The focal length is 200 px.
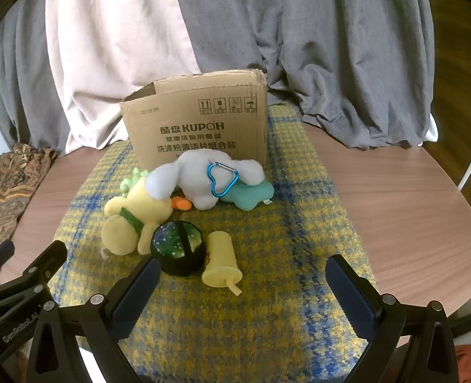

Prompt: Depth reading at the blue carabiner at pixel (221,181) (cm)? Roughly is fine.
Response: 24 cm

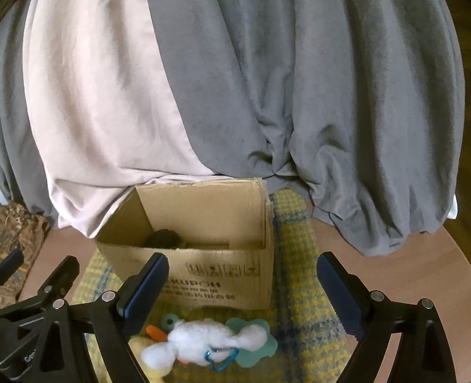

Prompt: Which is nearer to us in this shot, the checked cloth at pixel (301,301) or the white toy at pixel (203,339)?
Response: the white toy

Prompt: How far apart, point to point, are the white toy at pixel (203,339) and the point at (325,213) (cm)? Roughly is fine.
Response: 37 cm

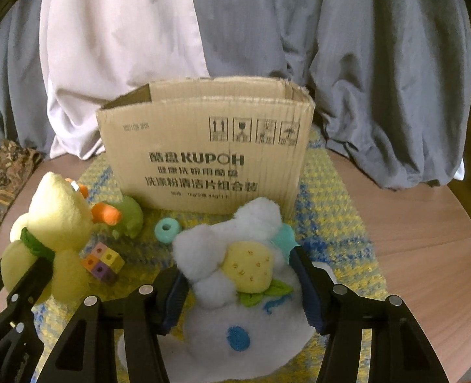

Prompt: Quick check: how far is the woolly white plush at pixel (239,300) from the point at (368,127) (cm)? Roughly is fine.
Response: 47 cm

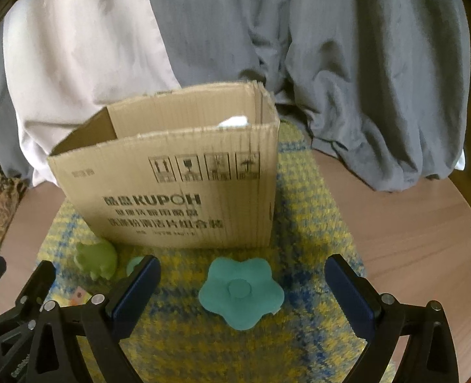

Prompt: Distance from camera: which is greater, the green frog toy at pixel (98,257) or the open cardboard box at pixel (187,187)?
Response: the green frog toy

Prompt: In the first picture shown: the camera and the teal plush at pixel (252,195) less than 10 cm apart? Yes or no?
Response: no

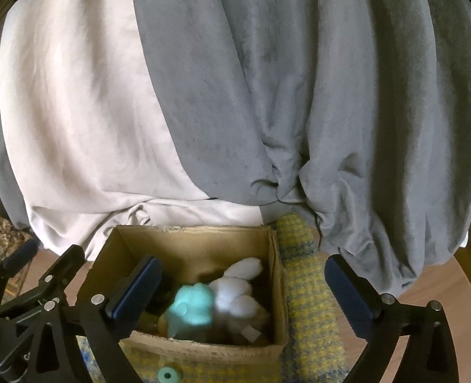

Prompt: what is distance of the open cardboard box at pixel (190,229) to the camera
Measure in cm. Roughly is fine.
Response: 26 cm

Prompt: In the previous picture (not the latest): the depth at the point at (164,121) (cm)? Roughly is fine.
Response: 27 cm

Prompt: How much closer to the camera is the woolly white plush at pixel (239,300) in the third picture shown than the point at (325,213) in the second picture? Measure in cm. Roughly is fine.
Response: 35 cm

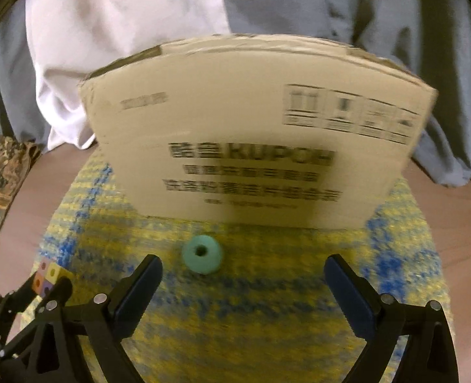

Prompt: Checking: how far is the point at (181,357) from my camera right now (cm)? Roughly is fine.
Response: 11 cm

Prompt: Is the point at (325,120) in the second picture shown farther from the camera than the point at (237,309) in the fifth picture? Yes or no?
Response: yes

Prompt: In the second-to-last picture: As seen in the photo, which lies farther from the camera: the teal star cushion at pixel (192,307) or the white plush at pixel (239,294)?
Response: the white plush

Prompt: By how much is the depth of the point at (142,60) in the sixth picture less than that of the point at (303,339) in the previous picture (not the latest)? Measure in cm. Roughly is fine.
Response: 15 cm

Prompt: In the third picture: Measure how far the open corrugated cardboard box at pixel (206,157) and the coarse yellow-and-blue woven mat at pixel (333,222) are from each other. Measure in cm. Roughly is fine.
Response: 19 cm

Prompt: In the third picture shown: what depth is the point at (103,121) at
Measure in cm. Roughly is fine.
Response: 18 cm

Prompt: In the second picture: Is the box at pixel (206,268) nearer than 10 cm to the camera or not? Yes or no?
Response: no

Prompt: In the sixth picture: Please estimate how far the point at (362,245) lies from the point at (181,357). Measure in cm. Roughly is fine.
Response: 19 cm

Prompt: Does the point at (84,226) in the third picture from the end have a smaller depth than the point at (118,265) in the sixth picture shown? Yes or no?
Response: no

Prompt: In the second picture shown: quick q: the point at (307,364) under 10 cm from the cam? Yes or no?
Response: no

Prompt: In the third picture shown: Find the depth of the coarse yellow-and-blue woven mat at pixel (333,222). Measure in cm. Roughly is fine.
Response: 25 cm

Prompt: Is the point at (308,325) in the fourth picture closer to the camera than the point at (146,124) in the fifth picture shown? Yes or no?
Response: yes

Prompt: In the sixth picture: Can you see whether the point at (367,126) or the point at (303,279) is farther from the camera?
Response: the point at (303,279)

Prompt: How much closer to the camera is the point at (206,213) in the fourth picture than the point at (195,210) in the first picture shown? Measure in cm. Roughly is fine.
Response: 11 cm

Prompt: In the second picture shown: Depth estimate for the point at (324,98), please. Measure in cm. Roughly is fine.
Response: 30 cm

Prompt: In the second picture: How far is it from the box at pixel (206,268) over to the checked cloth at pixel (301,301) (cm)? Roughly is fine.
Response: 18 cm

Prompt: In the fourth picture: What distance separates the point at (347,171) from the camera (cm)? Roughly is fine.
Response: 33 cm

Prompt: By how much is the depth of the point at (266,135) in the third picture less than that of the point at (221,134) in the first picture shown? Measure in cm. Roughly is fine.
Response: 12 cm

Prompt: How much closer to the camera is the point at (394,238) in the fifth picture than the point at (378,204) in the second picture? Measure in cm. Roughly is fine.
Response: 6 cm

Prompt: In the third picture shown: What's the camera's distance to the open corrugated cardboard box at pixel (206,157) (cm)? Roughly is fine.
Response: 20 cm

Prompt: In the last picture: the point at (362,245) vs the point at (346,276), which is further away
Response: the point at (362,245)

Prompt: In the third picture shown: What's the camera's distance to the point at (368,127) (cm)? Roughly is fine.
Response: 37 cm

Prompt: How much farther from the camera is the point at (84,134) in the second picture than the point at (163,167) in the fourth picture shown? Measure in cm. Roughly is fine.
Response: 22 cm

